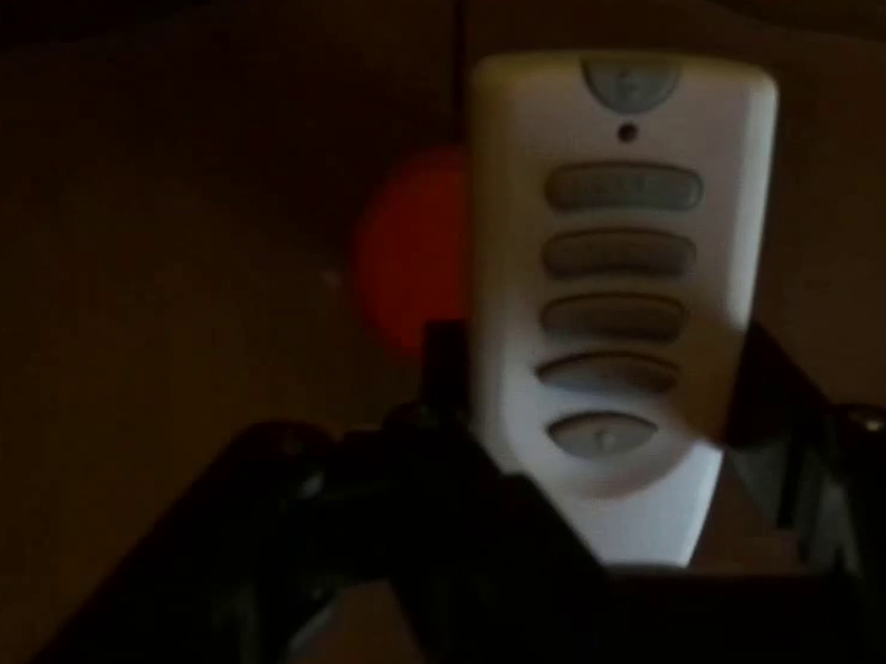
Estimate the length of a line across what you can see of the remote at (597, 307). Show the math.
Actual size ≈ 4.5 cm
Edge pixels: (470, 304), (749, 312)
Size in pixels = sqrt((749 - 470)^2 + (312 - 304)^2) = 279 px
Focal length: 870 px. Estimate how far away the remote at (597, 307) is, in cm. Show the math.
Distance from the camera = focal length * actual size / size in pixels = 870 * 4.5 / 279 = 14.0 cm
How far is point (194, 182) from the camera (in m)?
0.25
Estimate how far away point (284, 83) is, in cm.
24.1
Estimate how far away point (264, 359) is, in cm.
26.1
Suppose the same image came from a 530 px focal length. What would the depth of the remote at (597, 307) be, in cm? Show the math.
Distance from the camera = focal length * actual size / size in pixels = 530 * 4.5 / 279 = 8.5 cm
